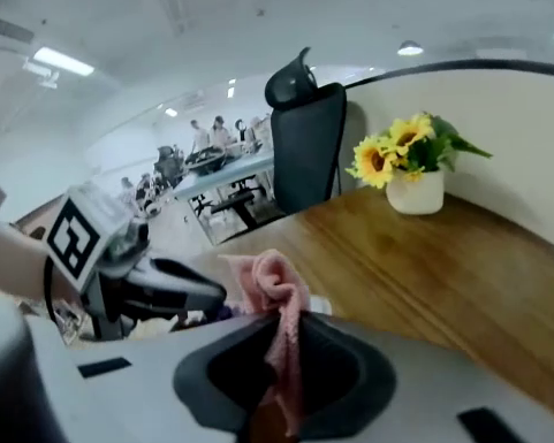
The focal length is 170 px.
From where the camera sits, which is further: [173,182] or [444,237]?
[173,182]

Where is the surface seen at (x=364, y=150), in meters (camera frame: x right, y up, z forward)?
(0.158, 0.132, 0.282)

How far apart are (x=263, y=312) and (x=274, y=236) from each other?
0.773ft

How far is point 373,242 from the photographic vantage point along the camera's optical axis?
0.243 meters

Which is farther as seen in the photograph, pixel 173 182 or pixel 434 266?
pixel 173 182

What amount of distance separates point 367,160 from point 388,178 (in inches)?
2.73

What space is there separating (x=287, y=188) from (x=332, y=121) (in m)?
0.409

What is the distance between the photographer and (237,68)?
2.759 meters

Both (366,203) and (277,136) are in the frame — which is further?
(277,136)

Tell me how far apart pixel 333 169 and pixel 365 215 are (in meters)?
0.249

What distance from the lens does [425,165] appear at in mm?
222

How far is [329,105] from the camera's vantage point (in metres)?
0.443

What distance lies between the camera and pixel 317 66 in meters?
2.954

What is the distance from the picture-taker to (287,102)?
632mm

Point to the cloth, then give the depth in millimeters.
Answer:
(271,291), 101 millimeters

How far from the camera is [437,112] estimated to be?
241mm

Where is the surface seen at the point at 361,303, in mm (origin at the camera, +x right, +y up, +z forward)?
(93, -92, 170)

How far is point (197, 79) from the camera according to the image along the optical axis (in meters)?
2.740
